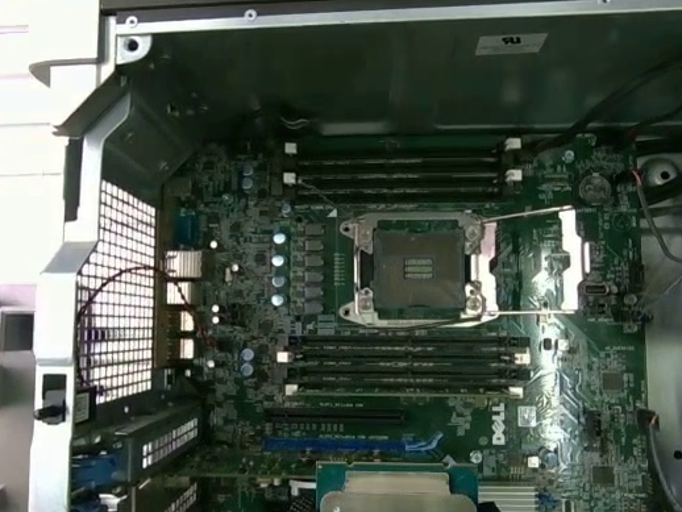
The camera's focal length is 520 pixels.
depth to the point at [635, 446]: 321 millimetres
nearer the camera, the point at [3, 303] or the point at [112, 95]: the point at [112, 95]
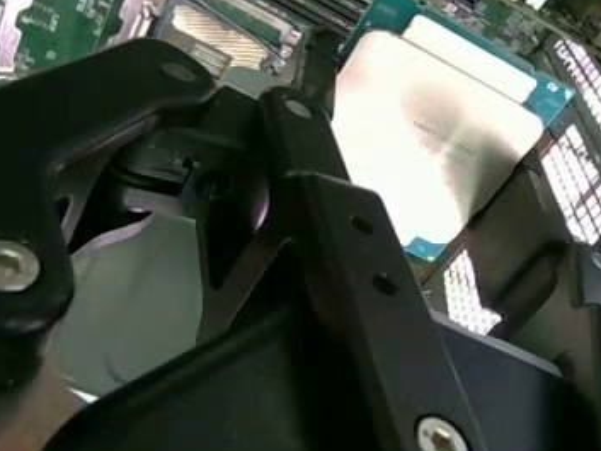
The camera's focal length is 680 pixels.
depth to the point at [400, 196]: 153 millimetres
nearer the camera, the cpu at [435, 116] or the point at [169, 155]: the point at [169, 155]
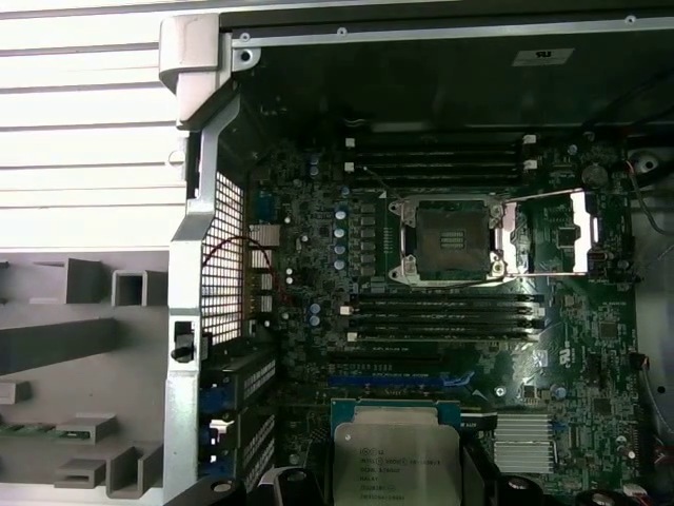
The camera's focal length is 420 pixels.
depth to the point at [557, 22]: 197 millimetres
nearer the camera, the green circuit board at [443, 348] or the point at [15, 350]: the point at [15, 350]
